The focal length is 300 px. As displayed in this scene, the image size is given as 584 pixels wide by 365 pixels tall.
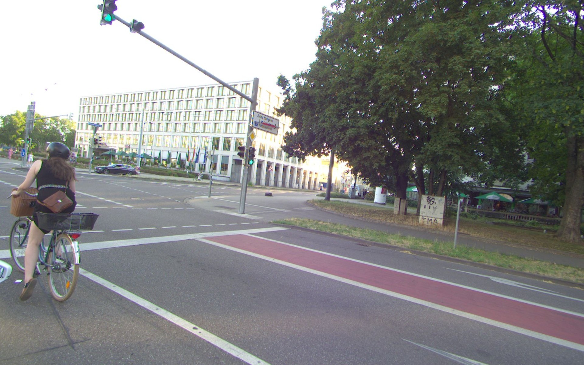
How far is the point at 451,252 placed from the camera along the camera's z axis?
9.57m

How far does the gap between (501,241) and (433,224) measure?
121 inches

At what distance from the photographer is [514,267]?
8.51 metres

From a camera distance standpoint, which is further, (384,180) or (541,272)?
(384,180)

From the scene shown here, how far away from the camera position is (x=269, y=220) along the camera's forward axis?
13.5 m

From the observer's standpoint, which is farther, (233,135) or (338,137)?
(233,135)

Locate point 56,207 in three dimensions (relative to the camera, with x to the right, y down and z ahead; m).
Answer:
(-2.54, 0.17, 3.21)

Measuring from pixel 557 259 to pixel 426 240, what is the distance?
4.56 metres

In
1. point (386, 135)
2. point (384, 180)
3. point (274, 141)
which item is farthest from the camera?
point (274, 141)

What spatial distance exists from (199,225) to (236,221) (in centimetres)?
229

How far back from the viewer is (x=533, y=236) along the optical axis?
48.8ft

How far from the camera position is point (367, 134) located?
46.8ft

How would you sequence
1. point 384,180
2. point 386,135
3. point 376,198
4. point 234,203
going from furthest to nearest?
point 376,198
point 384,180
point 234,203
point 386,135

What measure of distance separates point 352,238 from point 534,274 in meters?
5.14

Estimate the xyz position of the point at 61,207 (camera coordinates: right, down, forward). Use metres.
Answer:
(-2.50, 0.18, 3.24)

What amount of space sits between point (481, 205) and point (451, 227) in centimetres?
3385

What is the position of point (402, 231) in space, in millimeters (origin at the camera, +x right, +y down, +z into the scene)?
(5128, 1846, 14076)

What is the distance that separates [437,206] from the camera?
610 inches

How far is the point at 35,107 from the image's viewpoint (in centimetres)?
3456

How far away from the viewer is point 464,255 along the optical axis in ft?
30.8

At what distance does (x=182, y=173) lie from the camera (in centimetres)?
6335

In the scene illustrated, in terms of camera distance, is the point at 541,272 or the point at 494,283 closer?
the point at 494,283

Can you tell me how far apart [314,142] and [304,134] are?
1788 mm
